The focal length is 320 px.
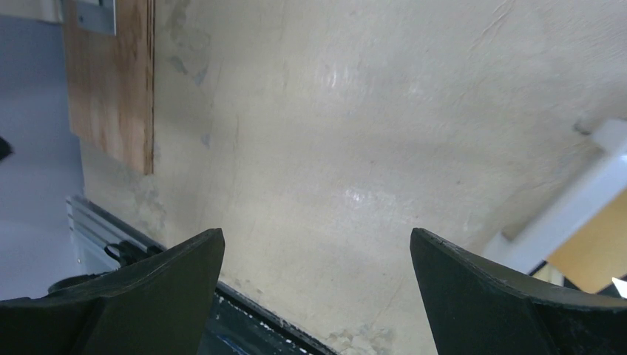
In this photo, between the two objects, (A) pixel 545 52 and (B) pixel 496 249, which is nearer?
(A) pixel 545 52

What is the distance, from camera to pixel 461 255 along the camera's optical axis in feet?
0.340

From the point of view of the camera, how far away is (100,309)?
0.065 metres

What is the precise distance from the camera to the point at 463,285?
0.305 feet

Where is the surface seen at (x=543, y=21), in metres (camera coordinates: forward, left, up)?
(0.186, -0.131, 0.094)

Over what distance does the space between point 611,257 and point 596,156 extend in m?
0.062

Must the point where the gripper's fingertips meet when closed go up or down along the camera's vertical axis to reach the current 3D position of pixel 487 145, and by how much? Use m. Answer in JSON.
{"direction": "up", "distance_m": 0.051}

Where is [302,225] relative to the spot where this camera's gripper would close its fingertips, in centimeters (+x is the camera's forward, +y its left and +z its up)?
(17.2, 1.5, -1.8)

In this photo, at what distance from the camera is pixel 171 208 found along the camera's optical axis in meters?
0.442

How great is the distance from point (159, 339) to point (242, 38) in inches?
11.44

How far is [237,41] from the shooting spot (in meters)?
0.316

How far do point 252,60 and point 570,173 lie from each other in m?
0.272

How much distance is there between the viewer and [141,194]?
1.579 feet

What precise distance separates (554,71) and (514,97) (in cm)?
2.4

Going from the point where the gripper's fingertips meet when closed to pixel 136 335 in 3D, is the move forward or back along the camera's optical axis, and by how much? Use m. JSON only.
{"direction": "back", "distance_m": 0.071}

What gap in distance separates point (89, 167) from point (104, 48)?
234 millimetres

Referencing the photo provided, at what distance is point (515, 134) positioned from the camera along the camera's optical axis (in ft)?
0.674

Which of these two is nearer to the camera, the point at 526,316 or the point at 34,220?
the point at 526,316

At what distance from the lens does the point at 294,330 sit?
0.357 metres

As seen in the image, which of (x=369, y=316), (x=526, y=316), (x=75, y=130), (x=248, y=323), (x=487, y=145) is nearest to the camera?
(x=526, y=316)

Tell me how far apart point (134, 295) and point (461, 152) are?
213mm

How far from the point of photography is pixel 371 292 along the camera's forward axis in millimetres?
291

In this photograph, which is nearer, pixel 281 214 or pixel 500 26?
pixel 500 26

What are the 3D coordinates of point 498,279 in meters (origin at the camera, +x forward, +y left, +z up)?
(0.084, -0.047, -0.026)

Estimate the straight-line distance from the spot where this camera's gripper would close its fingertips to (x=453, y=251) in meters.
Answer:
0.062

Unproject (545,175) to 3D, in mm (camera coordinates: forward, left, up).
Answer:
(201, -143, 4)

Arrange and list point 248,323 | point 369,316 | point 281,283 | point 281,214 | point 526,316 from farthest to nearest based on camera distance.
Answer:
point 248,323, point 281,283, point 281,214, point 369,316, point 526,316
